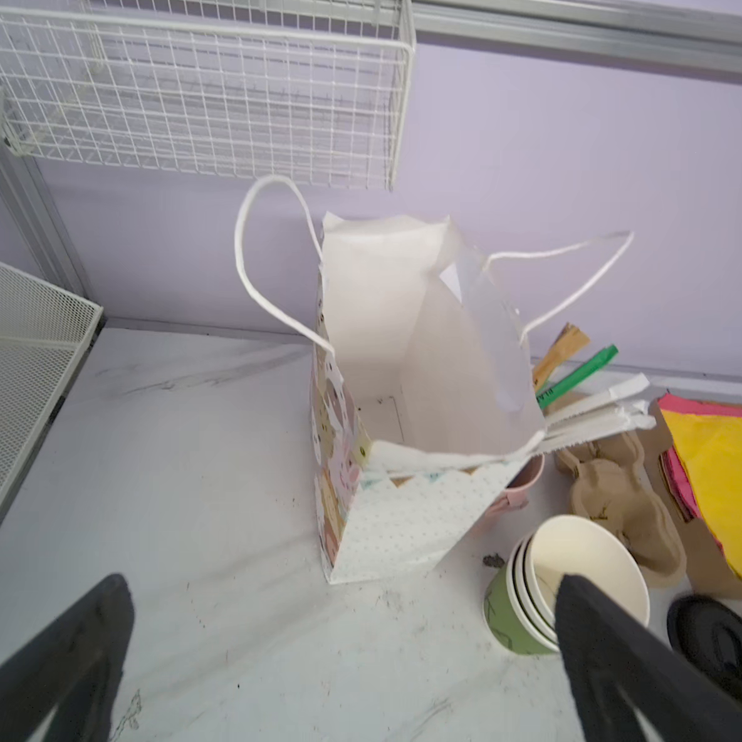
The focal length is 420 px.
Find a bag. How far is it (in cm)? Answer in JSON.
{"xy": [428, 359], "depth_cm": 44.3}
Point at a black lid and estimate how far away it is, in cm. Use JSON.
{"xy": [712, 636], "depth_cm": 41.7}
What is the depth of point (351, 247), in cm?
37.3
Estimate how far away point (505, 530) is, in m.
0.480
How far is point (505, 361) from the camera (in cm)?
30.3
